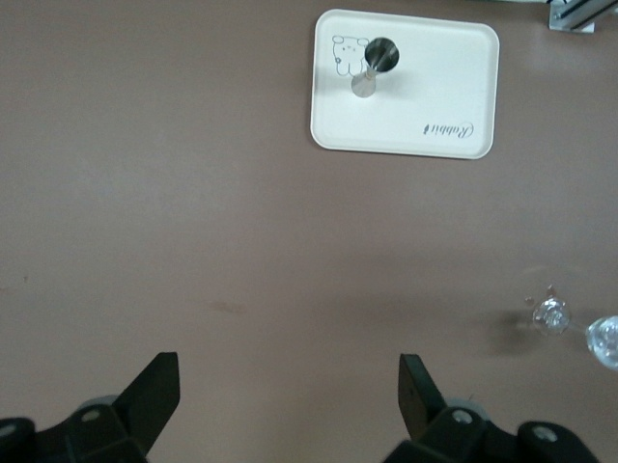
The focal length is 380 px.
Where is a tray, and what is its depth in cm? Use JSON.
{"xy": [432, 106], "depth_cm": 62.2}
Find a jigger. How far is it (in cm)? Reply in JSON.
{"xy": [380, 52], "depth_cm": 49.0}
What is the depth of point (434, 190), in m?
0.633
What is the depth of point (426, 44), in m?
0.615
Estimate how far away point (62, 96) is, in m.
0.573
